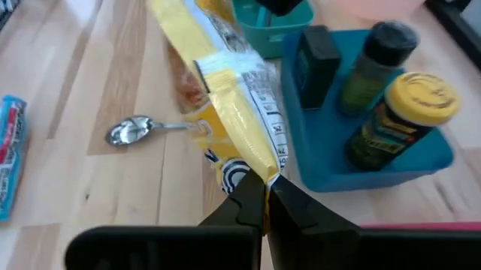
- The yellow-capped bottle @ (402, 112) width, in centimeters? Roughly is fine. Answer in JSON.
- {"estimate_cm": 5}
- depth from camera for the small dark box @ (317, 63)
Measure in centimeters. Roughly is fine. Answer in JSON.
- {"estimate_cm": 25}
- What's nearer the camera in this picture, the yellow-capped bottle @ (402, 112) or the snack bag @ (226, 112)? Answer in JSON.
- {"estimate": "snack bag"}
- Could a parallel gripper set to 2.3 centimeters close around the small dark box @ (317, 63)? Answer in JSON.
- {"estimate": false}
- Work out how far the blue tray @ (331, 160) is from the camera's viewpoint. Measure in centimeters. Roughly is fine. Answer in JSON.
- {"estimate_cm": 28}
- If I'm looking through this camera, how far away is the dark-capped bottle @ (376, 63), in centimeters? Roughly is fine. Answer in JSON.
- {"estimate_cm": 24}
